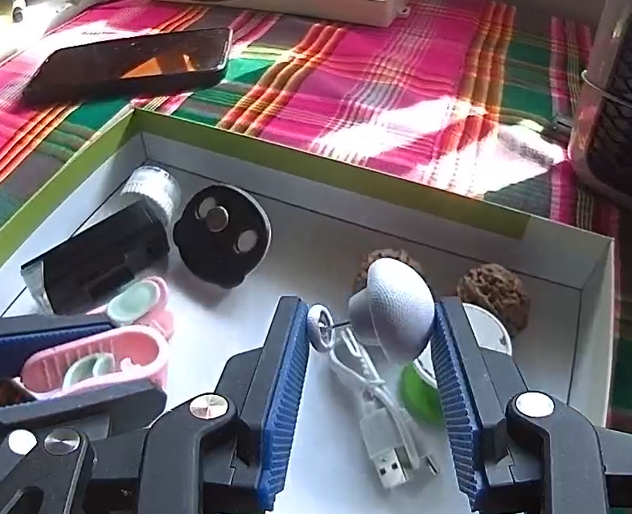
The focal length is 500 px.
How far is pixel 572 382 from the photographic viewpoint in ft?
0.56

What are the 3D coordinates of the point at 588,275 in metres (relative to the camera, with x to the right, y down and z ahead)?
(0.116, 0.011, 0.191)

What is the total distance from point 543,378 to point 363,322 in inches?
4.04

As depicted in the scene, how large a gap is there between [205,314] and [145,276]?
3.5cm

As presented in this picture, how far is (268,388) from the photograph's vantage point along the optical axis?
89 millimetres

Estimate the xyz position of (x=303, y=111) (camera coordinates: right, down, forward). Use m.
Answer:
(-0.008, -0.088, 0.292)

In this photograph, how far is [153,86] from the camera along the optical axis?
1.026ft

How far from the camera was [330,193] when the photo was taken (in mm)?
222

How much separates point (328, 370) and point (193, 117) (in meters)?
0.18

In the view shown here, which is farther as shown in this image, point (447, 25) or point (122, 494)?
point (447, 25)

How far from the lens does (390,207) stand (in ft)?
0.70

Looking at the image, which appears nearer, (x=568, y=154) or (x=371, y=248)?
(x=371, y=248)

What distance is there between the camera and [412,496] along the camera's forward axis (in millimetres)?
153

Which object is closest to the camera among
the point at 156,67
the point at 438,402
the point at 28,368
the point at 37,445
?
the point at 37,445

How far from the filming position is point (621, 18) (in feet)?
0.56

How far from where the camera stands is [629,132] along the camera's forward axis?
0.20 metres

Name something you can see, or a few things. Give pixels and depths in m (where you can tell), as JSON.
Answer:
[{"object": "white USB cable", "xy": [377, 420]}, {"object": "grey dome-shaped trinket", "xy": [393, 295], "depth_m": 0.110}, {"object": "clip", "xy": [93, 362], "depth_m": 0.143}]

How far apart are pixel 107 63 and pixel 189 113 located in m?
0.10
